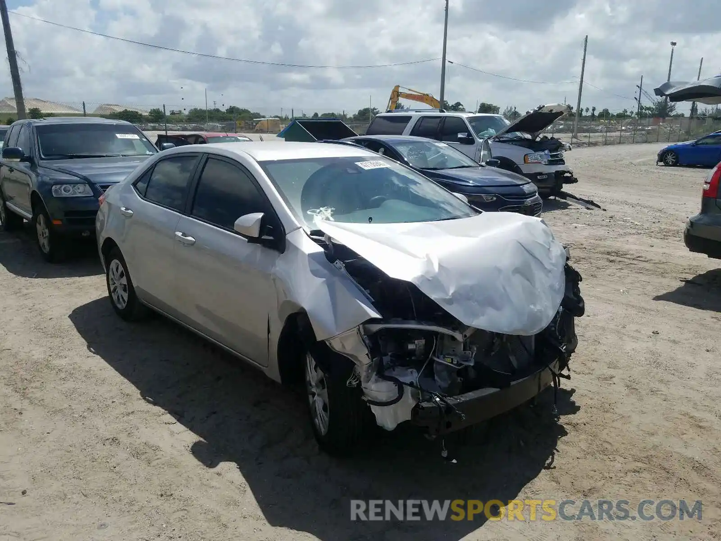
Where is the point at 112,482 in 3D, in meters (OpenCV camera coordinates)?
(-1.40, 1.19, 3.48)

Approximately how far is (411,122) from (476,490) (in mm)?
11397

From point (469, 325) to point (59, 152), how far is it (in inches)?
306

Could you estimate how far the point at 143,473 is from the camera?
3.56m

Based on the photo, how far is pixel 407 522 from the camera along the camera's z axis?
124 inches

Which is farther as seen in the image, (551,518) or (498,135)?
(498,135)

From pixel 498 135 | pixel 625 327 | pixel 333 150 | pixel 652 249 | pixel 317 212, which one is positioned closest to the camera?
pixel 317 212

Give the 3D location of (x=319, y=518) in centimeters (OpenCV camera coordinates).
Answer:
(-21, 127, 316)

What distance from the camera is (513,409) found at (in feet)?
13.4

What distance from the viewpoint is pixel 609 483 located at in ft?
11.2

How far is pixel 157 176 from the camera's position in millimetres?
5406

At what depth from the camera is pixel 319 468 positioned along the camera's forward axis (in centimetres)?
358

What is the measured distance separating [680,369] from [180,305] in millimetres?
3932

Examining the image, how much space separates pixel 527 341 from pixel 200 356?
2.79 m

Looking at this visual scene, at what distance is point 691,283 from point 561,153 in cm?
754

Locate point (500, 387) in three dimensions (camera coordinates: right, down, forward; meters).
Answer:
(0.75, 0.62, 3.30)

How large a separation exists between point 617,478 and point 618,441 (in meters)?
0.41

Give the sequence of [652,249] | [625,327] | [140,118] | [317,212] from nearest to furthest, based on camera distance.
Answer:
[317,212] < [625,327] < [652,249] < [140,118]

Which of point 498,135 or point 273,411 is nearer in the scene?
point 273,411

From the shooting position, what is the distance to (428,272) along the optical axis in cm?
326

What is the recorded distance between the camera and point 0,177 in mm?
10180

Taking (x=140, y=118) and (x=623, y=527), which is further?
(x=140, y=118)

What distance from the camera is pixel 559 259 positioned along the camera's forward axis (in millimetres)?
4062
